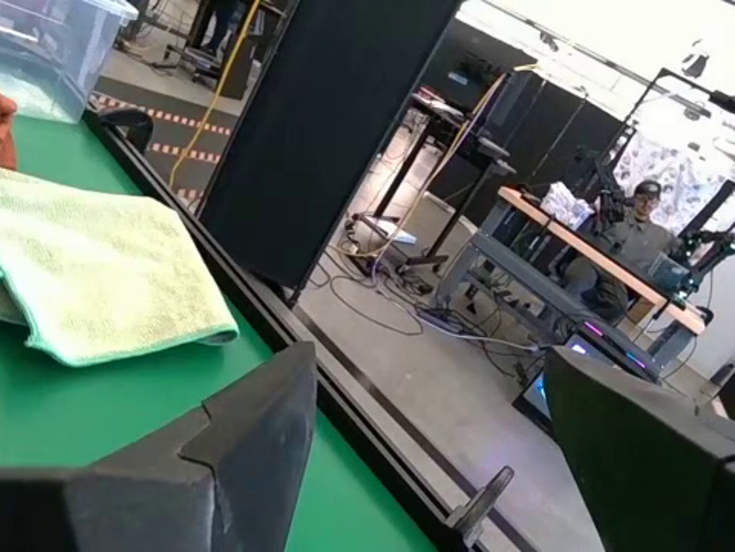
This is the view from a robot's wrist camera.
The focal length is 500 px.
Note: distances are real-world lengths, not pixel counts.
The estimated distance from point <388, 305> to point <391, 49> is 1.46 m.
From the lens, point <539, 515> is about 2.01 m away.
The depth of point <267, 108> exceeds that of point <386, 451> by 1.65 m.
Along the camera's viewing axis, point <391, 49> is 1.96 m out.
In the real scene, point <262, 456> and point <267, 108> are separated by 2.10 m, point to point.
Seen from the camera, point <262, 456> lies at a depth of 0.07 m.
